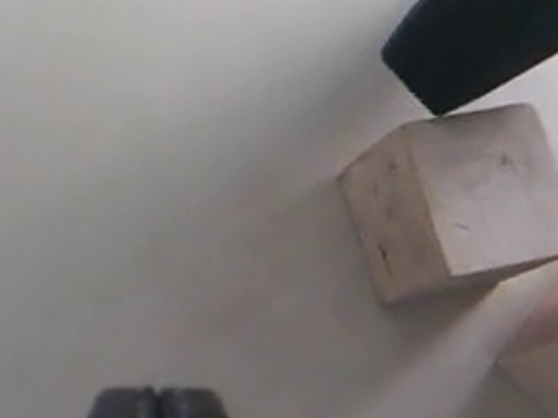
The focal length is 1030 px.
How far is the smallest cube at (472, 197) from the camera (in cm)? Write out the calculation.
Real size ≈ 5.2 cm
Opposite edges: (359, 236), (556, 170)
Apparent size = √((556 - 359)² + (236 - 170)²) = 208 px
Distance from the camera = focal length × real size / apparent size = 1030 × 5.2 / 208 = 25.8 cm
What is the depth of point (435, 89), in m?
0.262
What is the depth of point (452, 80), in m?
0.257
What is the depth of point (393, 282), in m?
0.270
